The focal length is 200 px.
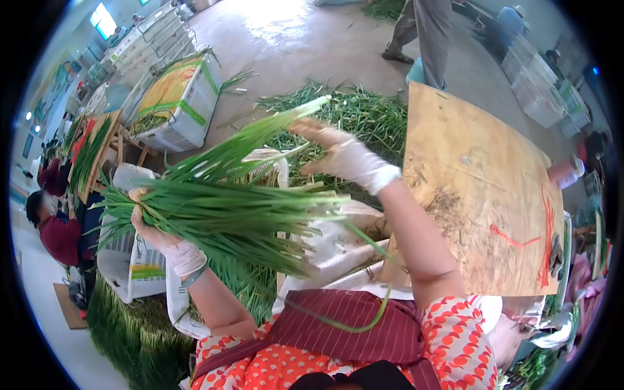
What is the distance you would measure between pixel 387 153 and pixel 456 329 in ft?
2.327

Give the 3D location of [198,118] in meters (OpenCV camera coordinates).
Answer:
(-0.669, -0.436, 0.955)

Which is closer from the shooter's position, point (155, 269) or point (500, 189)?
point (500, 189)

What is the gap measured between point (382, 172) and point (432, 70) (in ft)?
3.363

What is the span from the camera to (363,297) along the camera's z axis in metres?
0.266

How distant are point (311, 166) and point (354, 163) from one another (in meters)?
0.068

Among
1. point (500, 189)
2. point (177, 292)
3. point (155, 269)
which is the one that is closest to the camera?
point (500, 189)

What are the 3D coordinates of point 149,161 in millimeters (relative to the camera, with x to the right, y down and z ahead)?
(-1164, -230, 1044)

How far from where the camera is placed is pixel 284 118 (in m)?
0.206

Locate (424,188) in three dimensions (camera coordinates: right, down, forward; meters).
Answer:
(0.257, -0.013, 0.415)

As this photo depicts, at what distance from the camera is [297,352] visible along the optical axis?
186mm

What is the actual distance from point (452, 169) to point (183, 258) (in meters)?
0.604

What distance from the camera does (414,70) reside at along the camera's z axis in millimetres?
997

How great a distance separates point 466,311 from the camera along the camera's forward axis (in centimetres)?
15.9

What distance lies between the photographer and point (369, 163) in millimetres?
253

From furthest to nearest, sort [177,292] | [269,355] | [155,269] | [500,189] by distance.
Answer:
[155,269], [177,292], [500,189], [269,355]

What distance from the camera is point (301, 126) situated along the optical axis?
29.4 centimetres

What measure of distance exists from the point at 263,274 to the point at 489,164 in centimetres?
79.6

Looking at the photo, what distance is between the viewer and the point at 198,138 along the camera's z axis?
1002mm

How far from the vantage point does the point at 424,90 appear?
19.78 inches

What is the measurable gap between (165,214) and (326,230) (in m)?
0.346
